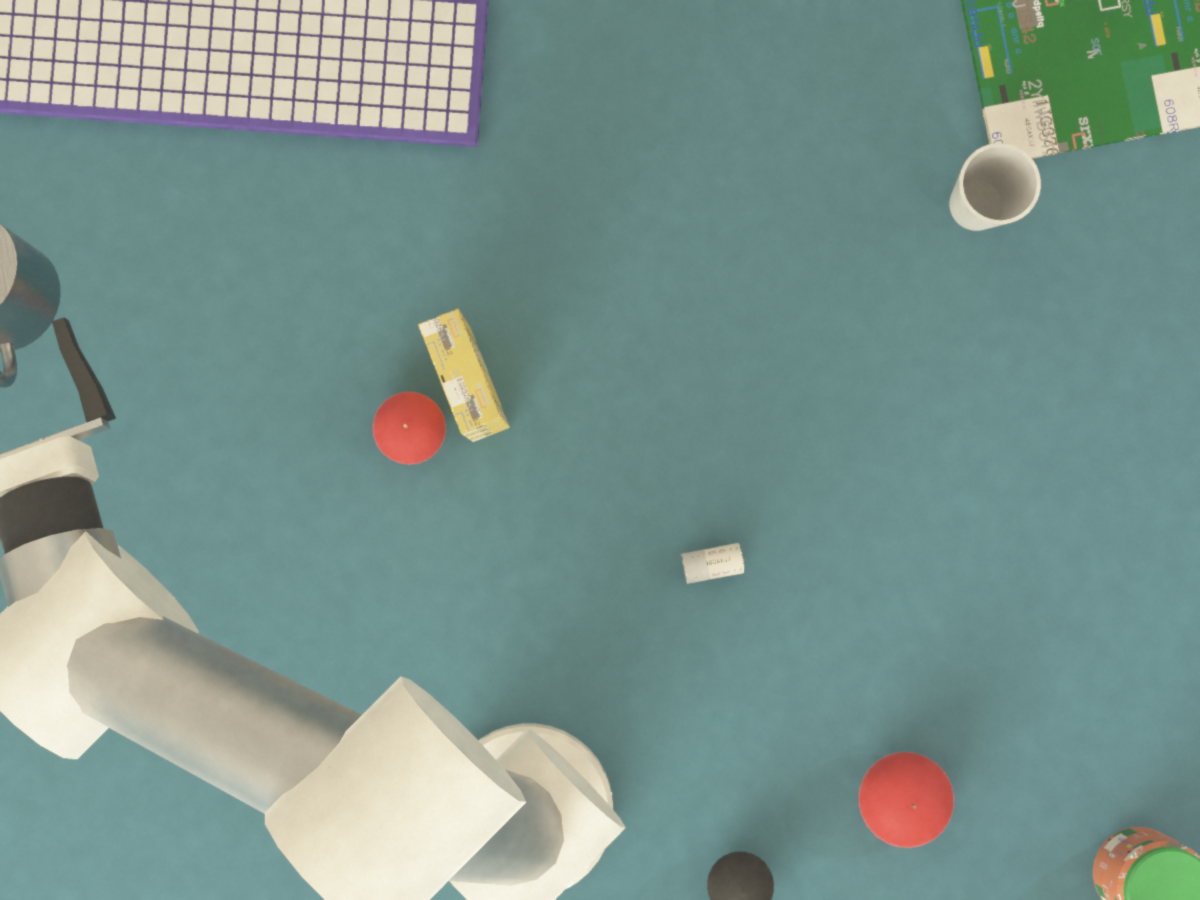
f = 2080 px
Q: Camera-to-battery at 713,563 range, in feet? Reply in plain English.
A: The battery at 713,563 is at a depth of 5.8 feet.
Q: How far is point 139,3 from where the picture was taken, in feet? Reply in plain English.
A: Point 139,3 lies at roughly 5.9 feet from the camera.
Q: Camera distance of the box at 463,375, in feet? Reply in plain English.
A: The picture puts the box at 463,375 at a depth of 5.4 feet.
Q: Quick one: point 1093,18 or point 6,345, which is farther out from the camera? Reply in plain English.
A: Of the two, point 6,345 and point 1093,18, the farther is point 1093,18.
